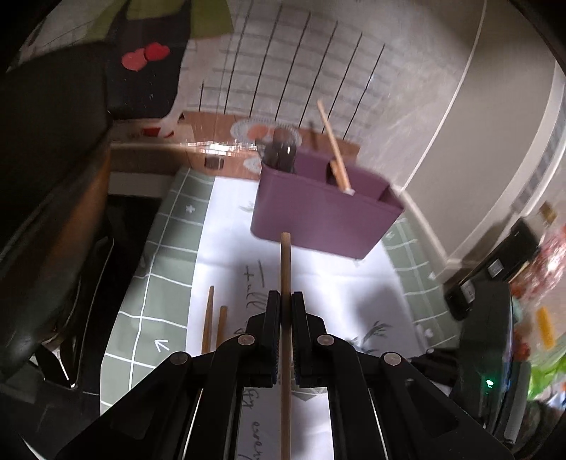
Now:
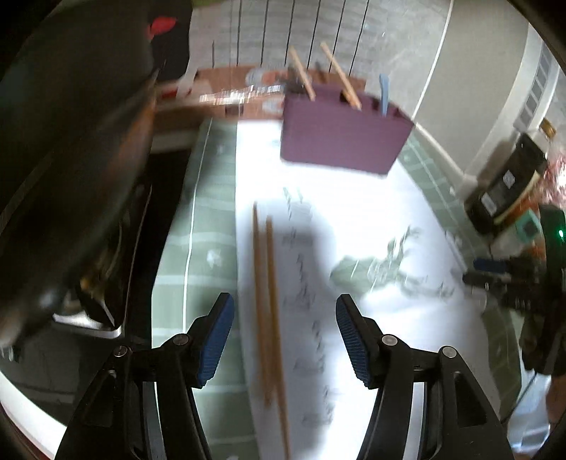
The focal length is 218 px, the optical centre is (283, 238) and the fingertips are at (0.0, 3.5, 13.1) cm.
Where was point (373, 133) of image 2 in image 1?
[355, 216]
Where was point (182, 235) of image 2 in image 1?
[132, 314]
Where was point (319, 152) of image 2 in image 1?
[292, 231]
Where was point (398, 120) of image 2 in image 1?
[386, 205]
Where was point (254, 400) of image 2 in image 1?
out of view
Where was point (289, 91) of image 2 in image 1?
[266, 163]
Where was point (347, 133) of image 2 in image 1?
[326, 216]
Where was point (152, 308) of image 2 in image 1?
[101, 385]
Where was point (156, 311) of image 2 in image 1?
[104, 389]
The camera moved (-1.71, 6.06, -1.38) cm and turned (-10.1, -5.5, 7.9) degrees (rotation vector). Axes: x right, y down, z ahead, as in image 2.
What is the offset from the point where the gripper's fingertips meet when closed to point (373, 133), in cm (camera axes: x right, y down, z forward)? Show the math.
Match in image 1: (355, 216)
Lens distortion: too large to triangulate
Depth by eye ~ 25.5 cm
Right of the camera ~ 12.2 cm
Down from the camera ~ -14.4 cm
Offset = (right, down, depth) - fingertips = (12.2, -14.4, 25.5) - (0.0, 3.5, 13.1) = (12.2, -17.9, 12.4) cm
Between the fingers? no
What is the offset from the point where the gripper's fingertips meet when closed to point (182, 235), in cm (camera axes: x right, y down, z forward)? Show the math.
Match in image 1: (132, 314)
Lens distortion: too large to triangulate
Depth by eye ~ 20.5 cm
Right of the camera ~ -10.3 cm
Down from the camera ~ -0.4 cm
Offset = (right, down, depth) - fingertips = (-10.3, -0.4, 20.5) - (0.0, 3.5, 13.1) = (-10.3, -3.9, 7.4) cm
Between the fingers? no
